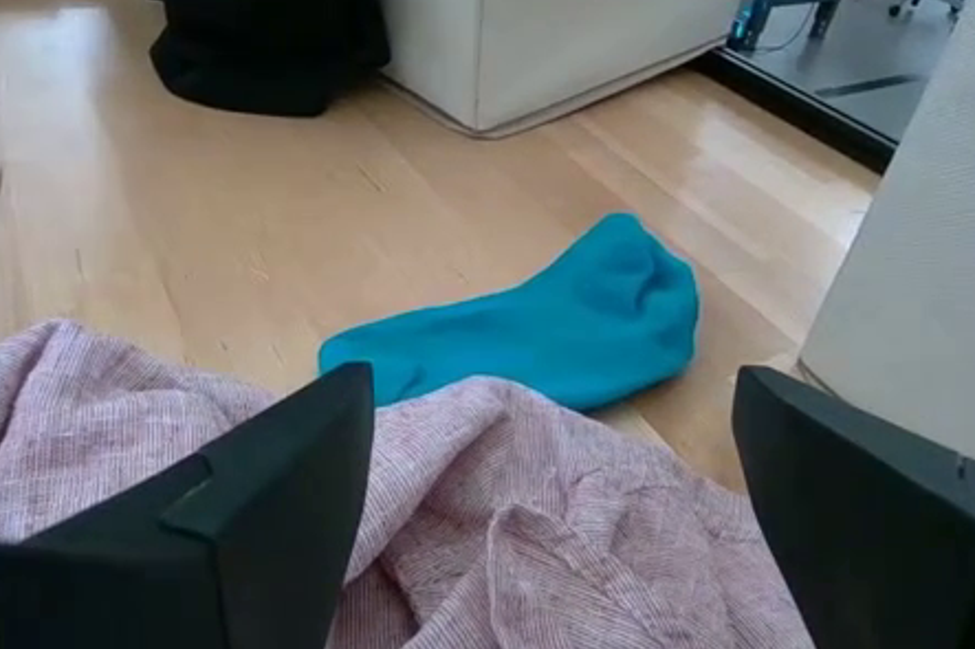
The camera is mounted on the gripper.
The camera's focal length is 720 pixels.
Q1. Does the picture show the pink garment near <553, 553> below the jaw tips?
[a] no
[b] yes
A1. b

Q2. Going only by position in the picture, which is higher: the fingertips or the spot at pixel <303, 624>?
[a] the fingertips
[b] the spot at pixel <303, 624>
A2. a

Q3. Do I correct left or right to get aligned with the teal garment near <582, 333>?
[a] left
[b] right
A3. b

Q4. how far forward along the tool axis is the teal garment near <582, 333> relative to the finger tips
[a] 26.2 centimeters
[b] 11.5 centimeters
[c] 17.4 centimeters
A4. c

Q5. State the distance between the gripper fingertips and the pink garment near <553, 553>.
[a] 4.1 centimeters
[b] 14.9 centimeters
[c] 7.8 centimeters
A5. c

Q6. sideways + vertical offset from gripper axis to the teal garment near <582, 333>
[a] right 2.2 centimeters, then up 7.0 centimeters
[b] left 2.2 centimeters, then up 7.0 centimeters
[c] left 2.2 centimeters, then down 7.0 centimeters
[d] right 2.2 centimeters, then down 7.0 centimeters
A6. d

